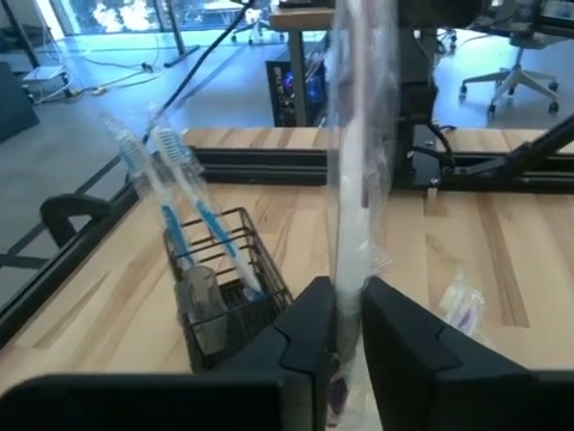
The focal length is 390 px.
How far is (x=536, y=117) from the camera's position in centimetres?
227.8

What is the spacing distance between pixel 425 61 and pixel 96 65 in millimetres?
4567

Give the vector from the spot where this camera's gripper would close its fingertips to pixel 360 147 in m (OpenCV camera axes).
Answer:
(0.002, -0.038, -0.008)

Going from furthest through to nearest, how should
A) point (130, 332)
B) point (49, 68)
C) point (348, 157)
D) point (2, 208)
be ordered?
point (49, 68)
point (2, 208)
point (130, 332)
point (348, 157)

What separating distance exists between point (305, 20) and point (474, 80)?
167.3 centimetres

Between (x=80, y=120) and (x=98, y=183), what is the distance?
3.887ft

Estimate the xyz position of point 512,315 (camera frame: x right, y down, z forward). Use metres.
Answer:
(0.207, 0.092, 0.340)

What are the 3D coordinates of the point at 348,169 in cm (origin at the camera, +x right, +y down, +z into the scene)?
(1.6, -1.2, 10.0)

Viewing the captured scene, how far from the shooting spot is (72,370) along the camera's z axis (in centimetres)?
36.0

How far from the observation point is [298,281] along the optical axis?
0.41 meters

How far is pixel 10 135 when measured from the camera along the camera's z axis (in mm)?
3106

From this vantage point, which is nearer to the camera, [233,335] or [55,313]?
[233,335]

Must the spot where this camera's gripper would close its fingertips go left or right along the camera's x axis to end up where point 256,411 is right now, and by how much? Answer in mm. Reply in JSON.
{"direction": "left", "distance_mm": 20}

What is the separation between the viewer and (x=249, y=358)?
0.205 ft

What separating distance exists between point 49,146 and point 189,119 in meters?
1.03

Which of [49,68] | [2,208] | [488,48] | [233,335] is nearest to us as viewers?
[233,335]

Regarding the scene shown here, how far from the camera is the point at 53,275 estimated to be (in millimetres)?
450

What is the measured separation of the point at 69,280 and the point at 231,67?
3.61m

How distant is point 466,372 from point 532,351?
0.33 m

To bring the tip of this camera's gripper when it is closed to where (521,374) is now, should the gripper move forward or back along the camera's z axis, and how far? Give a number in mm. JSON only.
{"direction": "back", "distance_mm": 71}

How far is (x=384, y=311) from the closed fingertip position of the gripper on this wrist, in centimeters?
2.8

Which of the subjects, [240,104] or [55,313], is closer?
[55,313]

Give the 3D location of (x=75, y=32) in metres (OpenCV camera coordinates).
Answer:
(-2.393, -2.076, 4.555)

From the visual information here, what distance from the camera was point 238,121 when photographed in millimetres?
2702

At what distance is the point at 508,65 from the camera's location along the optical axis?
113.39 inches

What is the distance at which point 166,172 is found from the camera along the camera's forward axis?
31.4 centimetres

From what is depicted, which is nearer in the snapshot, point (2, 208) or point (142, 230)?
point (142, 230)
